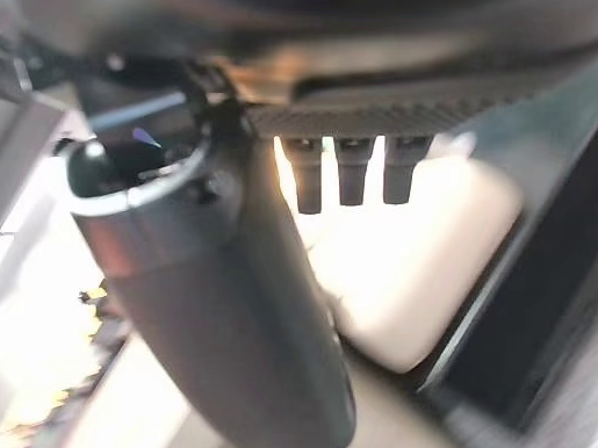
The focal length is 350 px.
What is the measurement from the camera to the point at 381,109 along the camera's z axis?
0.062 m

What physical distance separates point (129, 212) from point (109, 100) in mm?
16

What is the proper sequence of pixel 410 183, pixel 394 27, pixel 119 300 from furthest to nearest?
pixel 410 183
pixel 119 300
pixel 394 27

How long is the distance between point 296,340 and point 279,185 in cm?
3.3

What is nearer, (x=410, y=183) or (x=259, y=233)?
(x=259, y=233)

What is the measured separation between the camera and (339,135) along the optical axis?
0.084 metres

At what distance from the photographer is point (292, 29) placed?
1.74 inches

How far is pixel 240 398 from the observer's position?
0.256 feet

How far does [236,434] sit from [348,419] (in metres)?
0.033

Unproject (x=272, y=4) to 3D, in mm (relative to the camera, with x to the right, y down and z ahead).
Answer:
(-3, -26, 42)

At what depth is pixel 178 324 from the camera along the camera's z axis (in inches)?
2.55

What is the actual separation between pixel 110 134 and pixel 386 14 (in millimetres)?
41

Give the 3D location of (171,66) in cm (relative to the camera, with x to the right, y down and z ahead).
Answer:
(-1.8, -2.2, 5.1)

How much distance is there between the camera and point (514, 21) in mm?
42

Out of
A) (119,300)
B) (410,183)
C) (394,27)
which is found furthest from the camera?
(410,183)

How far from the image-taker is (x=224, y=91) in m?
0.056

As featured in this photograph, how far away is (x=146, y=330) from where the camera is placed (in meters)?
0.066

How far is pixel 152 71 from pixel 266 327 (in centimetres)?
4.7

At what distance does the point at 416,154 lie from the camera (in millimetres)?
110

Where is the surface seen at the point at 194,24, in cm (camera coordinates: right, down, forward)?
(-1.3, -2.4, 4.4)

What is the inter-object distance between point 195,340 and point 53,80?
4.7 cm

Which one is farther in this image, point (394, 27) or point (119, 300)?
point (119, 300)
